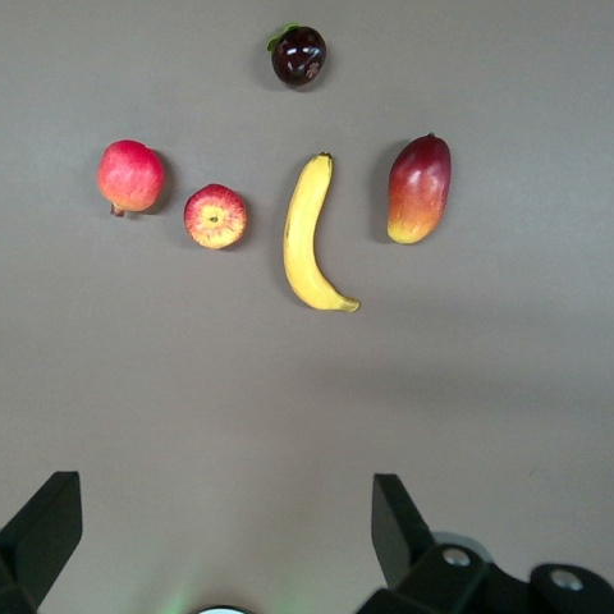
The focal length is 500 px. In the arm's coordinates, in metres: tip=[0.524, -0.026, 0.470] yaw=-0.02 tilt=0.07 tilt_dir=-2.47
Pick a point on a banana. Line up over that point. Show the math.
Banana: at (311, 287)
Going straight down, the gripper lands at: (270, 310)
Gap right in the picture ≈ 0.049 m
Gap up in the picture ≈ 0.033 m
Picture right, in the arm's axes = (cos(yaw), sin(yaw)) = (cos(-0.02), sin(-0.02)) = (1.000, -0.020)
Picture up, in the arm's axes = (-sin(yaw), cos(yaw)) = (0.020, 1.000)
Move = gap right * picture right + gap up * picture up = 0.049 * (1.000, -0.020) + 0.033 * (0.020, 1.000) = (0.050, 0.032) m
New position = tip + move = (0.524, -0.026) + (0.050, 0.032) = (0.574, 0.006) m
Distance to move = sqrt(0.050^2 + 0.032^2) = 0.059 m
Lined up to begin with (within 0.02 m)? 0.059 >= 0.02, so no
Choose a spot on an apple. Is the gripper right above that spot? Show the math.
Apple: at (215, 216)
Going straight down, the gripper lands at: (270, 310)
Gap right in the picture ≈ -0.059 m
Gap up in the picture ≈ 0.116 m
Picture right, in the arm's axes = (cos(yaw), sin(yaw)) = (cos(-0.02), sin(-0.02)) = (1.000, -0.020)
Picture up, in the arm's axes = (-sin(yaw), cos(yaw)) = (0.020, 1.000)
Move = gap right * picture right + gap up * picture up = -0.059 * (1.000, -0.020) + 0.116 * (0.020, 1.000) = (-0.057, 0.117) m
New position = tip + move = (0.524, -0.026) + (-0.057, 0.117) = (0.467, 0.091) m
Distance to move = sqrt((-0.057)^2 + 0.117^2) = 0.130 m
Lined up (within 0.02 m)? 0.130 >= 0.02, so no
